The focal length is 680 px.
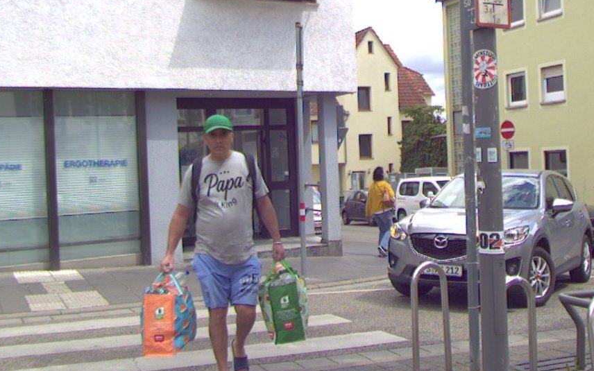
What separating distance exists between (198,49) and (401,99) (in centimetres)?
3566

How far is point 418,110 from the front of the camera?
41588 mm

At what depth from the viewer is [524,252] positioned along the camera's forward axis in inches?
303

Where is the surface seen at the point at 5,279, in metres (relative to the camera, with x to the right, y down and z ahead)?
(-3.82, 1.18, 9.17)

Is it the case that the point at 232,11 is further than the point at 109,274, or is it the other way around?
the point at 232,11

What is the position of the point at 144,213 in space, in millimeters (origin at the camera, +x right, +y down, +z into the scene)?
(-2470, 433, 11200)

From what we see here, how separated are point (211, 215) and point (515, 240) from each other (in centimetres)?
435

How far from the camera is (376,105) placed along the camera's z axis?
145 ft

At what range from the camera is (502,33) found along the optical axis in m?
25.0

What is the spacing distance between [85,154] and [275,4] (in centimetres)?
404

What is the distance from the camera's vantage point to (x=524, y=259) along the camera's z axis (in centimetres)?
770

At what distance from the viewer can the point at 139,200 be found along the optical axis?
36.5ft

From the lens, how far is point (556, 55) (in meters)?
22.6

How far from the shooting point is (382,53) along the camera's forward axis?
145 ft

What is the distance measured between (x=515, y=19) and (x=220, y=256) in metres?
22.2

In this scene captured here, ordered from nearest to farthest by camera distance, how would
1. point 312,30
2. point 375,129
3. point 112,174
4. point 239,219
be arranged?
point 239,219 < point 112,174 < point 312,30 < point 375,129

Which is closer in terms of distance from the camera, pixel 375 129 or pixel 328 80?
pixel 328 80

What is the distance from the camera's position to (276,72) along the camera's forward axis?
39.0 feet

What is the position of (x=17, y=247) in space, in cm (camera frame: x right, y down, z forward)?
(-424, 90, 1056)

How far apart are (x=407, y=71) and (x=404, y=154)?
335 inches

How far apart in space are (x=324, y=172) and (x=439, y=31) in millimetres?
17928

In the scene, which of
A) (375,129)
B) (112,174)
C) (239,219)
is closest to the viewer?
(239,219)

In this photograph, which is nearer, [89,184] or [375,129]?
[89,184]
